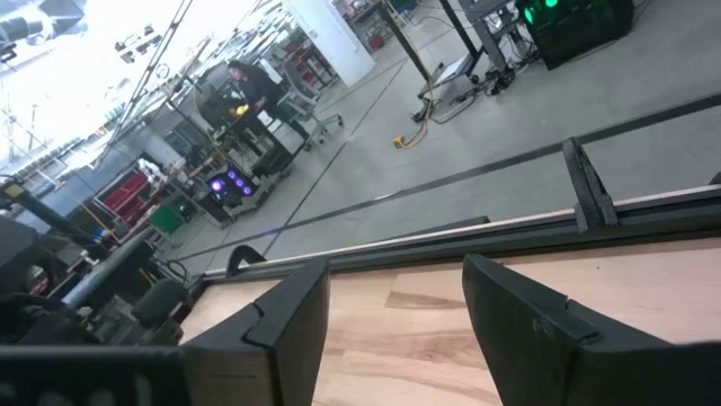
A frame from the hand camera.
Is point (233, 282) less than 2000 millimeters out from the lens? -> yep
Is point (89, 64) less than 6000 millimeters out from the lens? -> yep
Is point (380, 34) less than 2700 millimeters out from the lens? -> nope
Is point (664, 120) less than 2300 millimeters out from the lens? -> yep
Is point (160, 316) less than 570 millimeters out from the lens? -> yep
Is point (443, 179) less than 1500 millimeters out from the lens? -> nope
